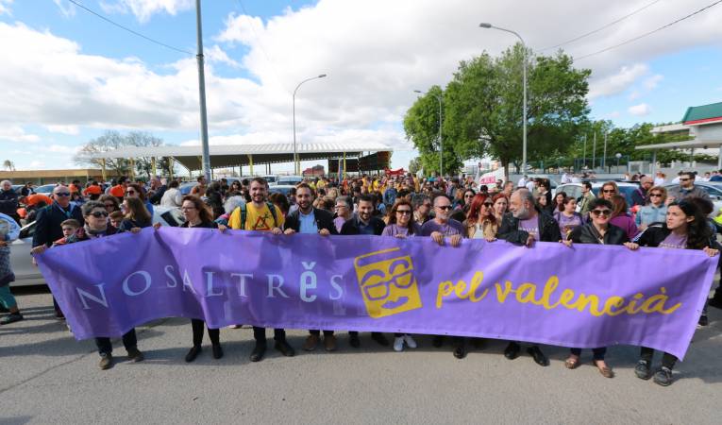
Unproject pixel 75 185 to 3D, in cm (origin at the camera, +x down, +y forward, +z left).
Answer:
(-89, 1213, 942)

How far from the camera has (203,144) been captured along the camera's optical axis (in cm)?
1068

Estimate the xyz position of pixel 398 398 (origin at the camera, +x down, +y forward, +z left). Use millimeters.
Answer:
(1566, 3109, -319)

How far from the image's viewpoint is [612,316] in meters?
3.42

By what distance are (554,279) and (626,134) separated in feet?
294

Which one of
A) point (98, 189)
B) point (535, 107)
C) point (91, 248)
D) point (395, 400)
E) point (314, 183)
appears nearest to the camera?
point (395, 400)

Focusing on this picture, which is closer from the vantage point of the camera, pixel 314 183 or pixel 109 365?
pixel 109 365

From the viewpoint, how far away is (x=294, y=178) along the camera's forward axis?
22906mm

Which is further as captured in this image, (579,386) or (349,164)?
(349,164)

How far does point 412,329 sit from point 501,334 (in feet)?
2.87

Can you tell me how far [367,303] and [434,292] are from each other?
2.31 feet

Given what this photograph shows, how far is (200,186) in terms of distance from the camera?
7.86 m

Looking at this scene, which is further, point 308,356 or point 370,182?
point 370,182

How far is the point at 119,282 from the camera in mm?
3811

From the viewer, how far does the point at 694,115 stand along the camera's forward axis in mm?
37906

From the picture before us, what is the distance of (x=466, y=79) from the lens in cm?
3509

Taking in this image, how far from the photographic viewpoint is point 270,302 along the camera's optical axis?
12.9ft

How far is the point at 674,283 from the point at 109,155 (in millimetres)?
49494

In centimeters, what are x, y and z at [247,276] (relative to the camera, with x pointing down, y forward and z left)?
(68, 391, 120)

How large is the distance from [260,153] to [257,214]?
3583 centimetres

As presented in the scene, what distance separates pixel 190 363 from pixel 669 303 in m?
4.64

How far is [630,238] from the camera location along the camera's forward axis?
191 inches

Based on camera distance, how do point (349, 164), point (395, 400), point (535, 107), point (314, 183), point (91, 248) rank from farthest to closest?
point (349, 164) → point (535, 107) → point (314, 183) → point (91, 248) → point (395, 400)
